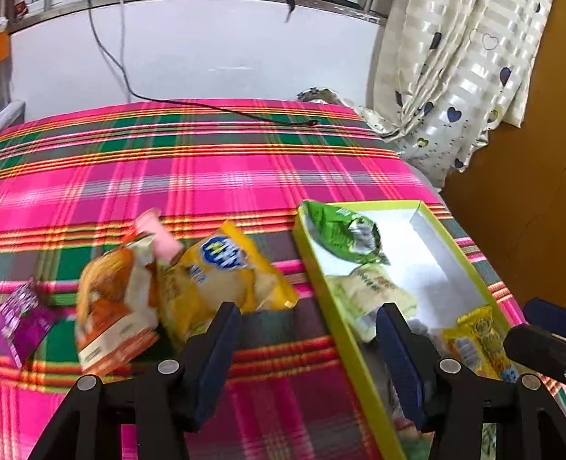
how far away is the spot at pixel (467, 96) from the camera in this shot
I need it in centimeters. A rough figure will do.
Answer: About 67 centimeters from the camera.
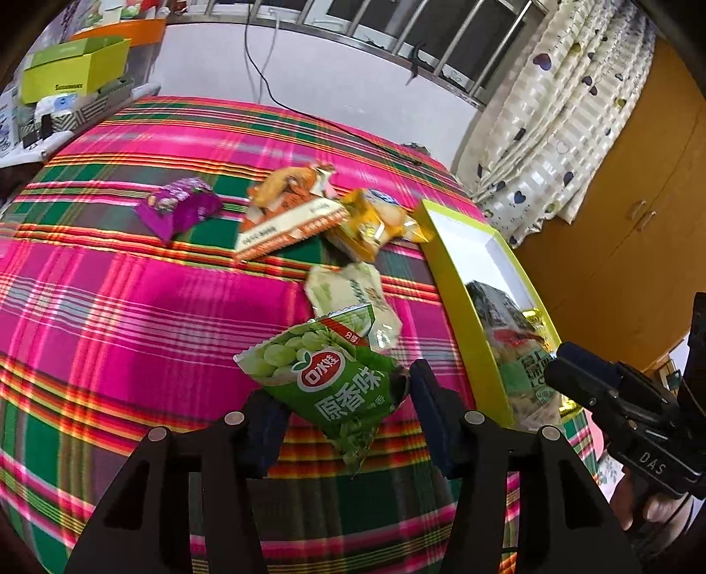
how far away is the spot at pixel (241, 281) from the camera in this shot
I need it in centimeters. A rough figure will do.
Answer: About 18 centimeters from the camera.
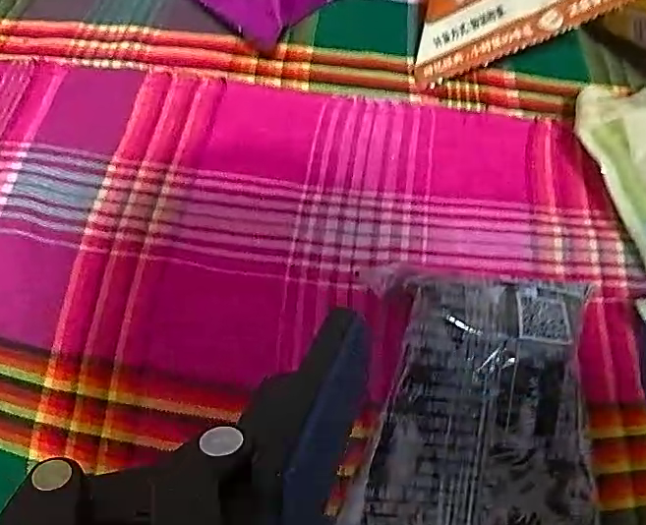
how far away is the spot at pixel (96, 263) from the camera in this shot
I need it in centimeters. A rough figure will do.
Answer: About 17 centimeters from the camera.
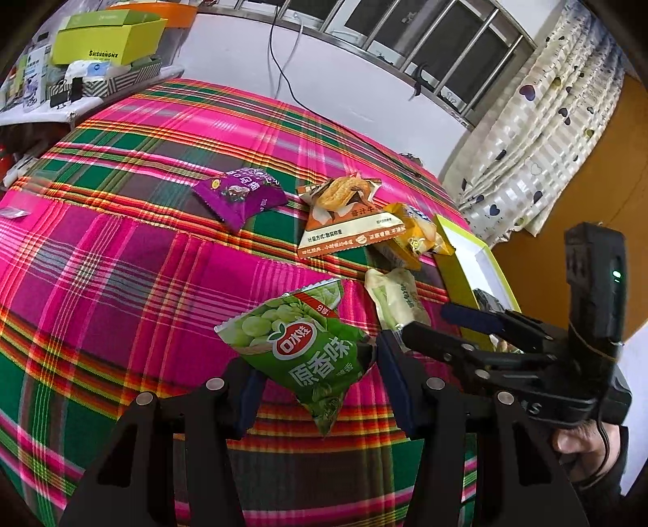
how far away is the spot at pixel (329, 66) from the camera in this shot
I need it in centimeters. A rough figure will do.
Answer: About 56 centimeters from the camera.
